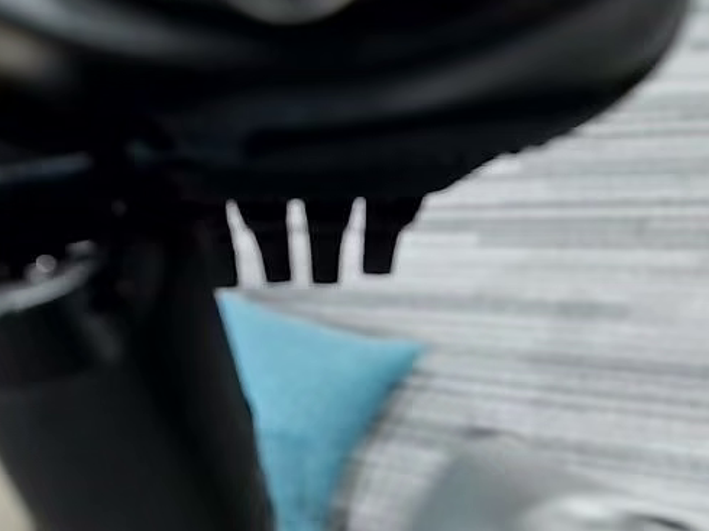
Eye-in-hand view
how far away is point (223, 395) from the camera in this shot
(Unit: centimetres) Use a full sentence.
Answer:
Along the camera's viewing axis, point (223, 395) is 6.6cm out.
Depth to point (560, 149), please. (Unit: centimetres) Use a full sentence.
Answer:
Measured from the camera, point (560, 149) is 64.2cm away.
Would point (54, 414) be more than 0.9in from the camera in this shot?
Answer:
yep
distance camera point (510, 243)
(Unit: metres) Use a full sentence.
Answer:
The estimated depth of point (510, 243) from the camera is 0.615m.
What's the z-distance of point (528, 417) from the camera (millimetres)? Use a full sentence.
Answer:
The estimated depth of point (528, 417) from the camera is 531mm.
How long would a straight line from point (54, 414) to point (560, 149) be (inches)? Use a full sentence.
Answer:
Between point (54, 414) and point (560, 149), the distance is 27.5in.
